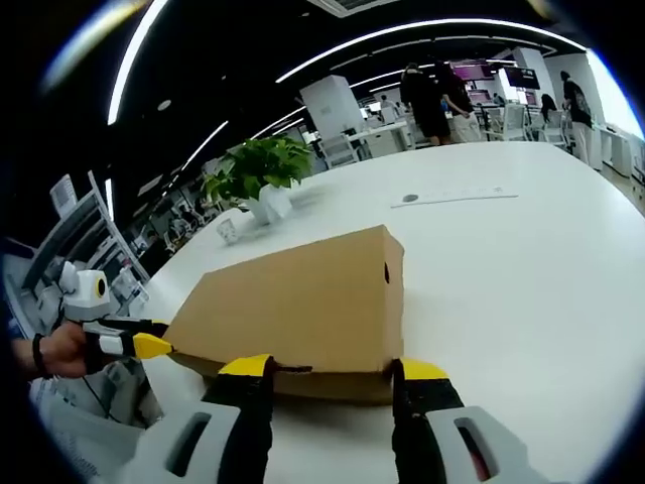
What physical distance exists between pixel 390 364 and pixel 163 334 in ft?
0.971

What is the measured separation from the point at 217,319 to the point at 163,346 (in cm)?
8.5

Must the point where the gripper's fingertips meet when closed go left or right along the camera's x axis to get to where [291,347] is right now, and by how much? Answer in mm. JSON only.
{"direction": "left", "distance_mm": 36}

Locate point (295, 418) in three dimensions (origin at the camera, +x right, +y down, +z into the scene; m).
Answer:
(-0.036, 0.158, 0.165)

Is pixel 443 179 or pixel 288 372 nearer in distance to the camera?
pixel 288 372

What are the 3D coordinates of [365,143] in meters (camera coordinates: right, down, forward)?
(0.523, -1.805, 2.965)

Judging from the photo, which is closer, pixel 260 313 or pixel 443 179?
pixel 260 313

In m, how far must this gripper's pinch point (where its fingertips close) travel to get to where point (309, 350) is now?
0.028

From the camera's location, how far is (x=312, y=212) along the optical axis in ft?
2.057

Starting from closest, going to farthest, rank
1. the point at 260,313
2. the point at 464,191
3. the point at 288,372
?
1. the point at 288,372
2. the point at 260,313
3. the point at 464,191

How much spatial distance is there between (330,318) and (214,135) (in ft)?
20.025

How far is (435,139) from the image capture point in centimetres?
214.6

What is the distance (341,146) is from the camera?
2925mm

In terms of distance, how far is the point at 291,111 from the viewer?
4.708 meters

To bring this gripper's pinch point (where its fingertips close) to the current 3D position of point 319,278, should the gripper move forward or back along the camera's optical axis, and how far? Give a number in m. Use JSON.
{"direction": "forward", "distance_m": 0.035}

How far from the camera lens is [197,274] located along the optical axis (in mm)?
631

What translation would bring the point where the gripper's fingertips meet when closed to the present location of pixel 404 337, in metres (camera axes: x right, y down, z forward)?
(0.064, 0.026, 0.073)

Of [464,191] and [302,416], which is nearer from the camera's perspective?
[302,416]

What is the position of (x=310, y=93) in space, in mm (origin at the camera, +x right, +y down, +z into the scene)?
(-532, -4190, 4179)

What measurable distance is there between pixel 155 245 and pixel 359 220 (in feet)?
8.768

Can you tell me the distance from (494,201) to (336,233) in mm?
340

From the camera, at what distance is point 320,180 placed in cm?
97.5

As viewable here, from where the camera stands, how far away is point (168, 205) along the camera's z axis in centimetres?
466.6

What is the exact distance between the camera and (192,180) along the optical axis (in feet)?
16.578

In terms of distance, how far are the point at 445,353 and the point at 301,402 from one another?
14.9 centimetres

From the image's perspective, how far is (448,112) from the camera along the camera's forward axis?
72.36 inches

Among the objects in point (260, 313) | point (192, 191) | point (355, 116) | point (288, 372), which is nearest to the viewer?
point (288, 372)
